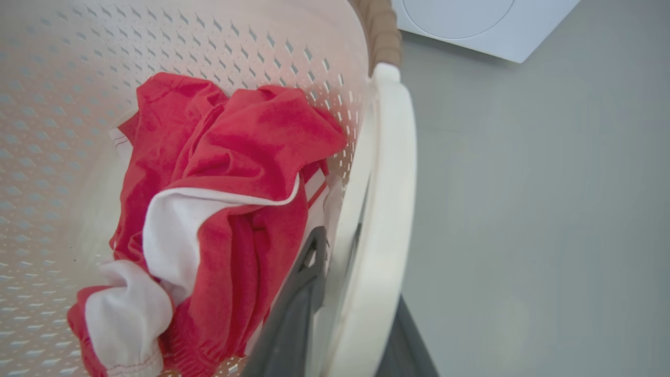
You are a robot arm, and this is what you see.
**Question:** Depth check: which is nearer the camera, the spot at (213, 57) or the spot at (581, 141)?
**Answer:** The spot at (213, 57)

**Question:** How far off is the spot at (534, 181) from whoever took this picture?
**Answer:** 0.215m

**Question:** Say the depth of the spot at (467, 86).
**Answer:** 0.234m

